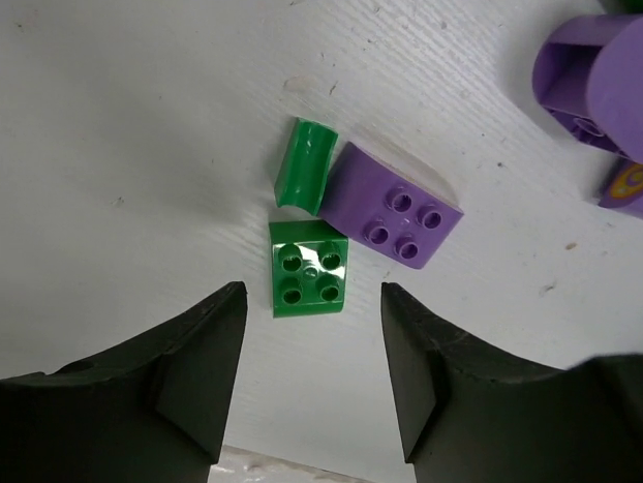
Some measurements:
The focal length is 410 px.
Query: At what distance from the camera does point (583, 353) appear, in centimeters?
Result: 25.6 centimeters
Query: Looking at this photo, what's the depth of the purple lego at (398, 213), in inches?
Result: 6.3 inches
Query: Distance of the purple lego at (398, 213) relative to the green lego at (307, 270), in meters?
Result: 0.044 meters
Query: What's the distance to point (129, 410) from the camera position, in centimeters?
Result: 6.5 centimeters
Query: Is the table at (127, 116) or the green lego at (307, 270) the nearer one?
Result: the table
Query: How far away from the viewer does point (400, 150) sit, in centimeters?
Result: 17.0 centimeters
